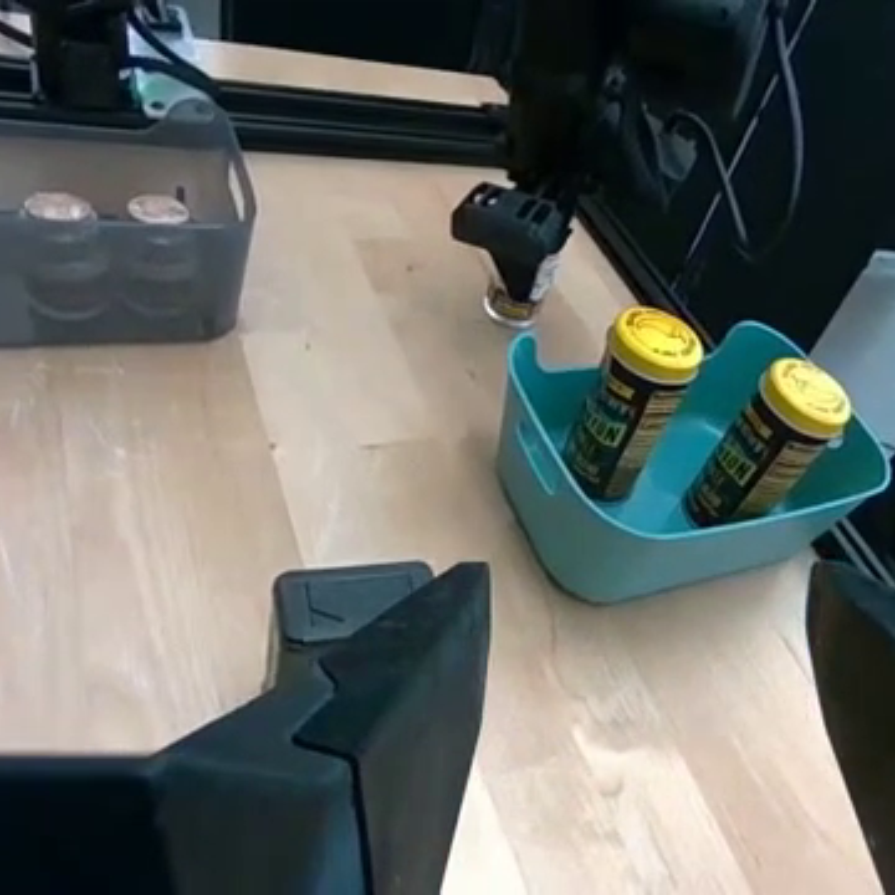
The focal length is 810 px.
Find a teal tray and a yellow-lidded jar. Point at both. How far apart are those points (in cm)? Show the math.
Teal tray: at (620, 550), depth ≈ 37.4 cm
Yellow-lidded jar: at (652, 359), depth ≈ 39.6 cm
Difference across the image ≈ 9.3 cm
Depth difference = 39.6 - 37.4 = 2.2 cm
Distance = sqrt(difference across the image^2 + depth difference^2) = sqrt(9.3^2 + 2.2^2) = 9.6 cm
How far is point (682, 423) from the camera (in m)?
0.537
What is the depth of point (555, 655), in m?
0.392
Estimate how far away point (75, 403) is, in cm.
40.5
